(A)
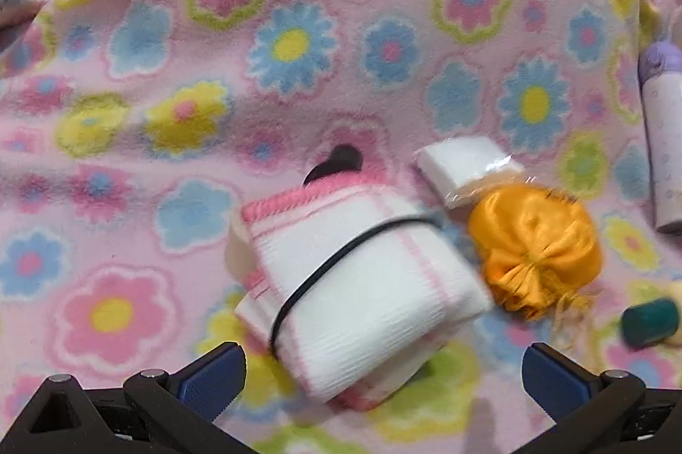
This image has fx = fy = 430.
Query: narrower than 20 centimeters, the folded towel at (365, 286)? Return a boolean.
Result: True
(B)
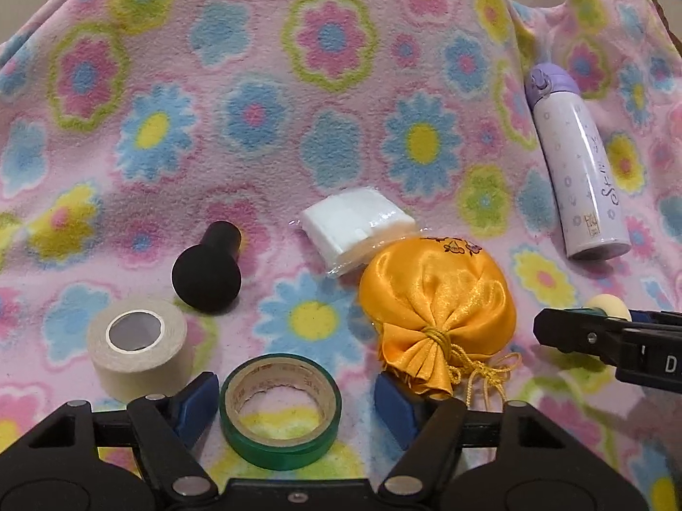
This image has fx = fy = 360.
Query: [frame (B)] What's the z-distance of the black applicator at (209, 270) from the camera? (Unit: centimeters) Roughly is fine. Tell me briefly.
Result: That's 18 centimeters.
